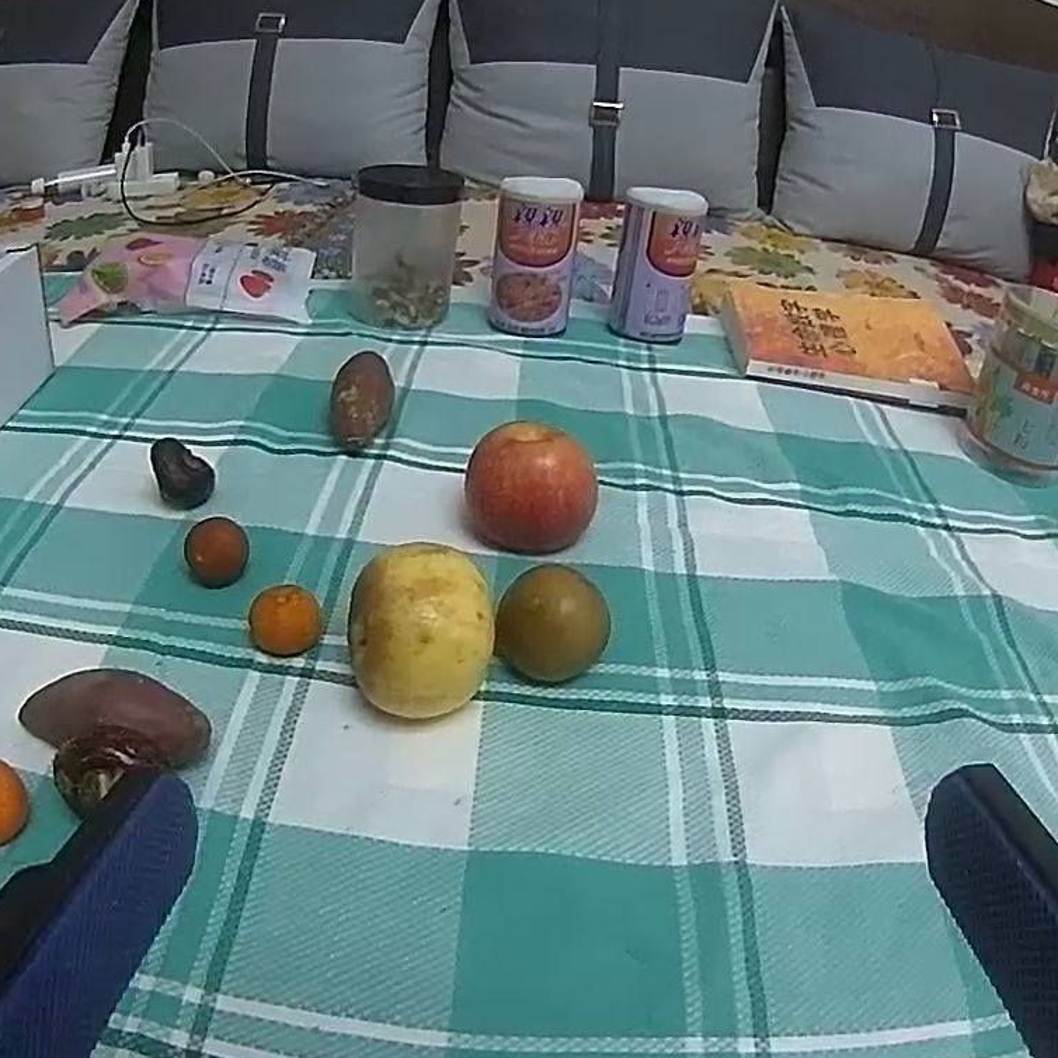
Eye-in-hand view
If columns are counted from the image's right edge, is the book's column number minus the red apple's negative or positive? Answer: Negative.
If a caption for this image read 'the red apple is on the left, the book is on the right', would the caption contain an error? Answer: No.
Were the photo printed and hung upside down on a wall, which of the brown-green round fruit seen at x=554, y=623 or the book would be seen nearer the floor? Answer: The book.
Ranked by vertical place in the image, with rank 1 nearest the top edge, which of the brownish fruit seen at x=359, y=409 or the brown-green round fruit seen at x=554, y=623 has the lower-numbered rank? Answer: The brownish fruit.
